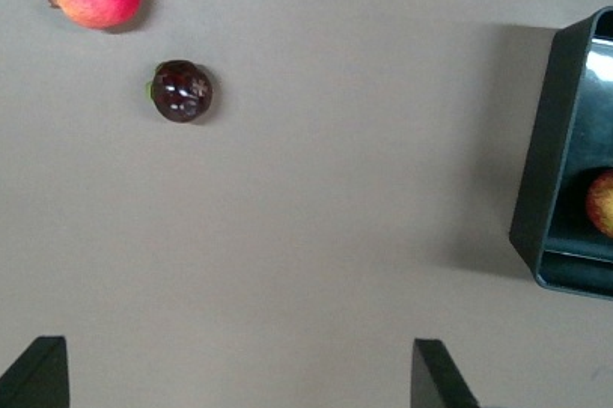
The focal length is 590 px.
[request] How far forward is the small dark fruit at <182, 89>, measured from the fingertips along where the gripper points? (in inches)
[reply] 15.6 inches
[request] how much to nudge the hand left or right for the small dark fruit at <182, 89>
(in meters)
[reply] 0.078 meters to the left
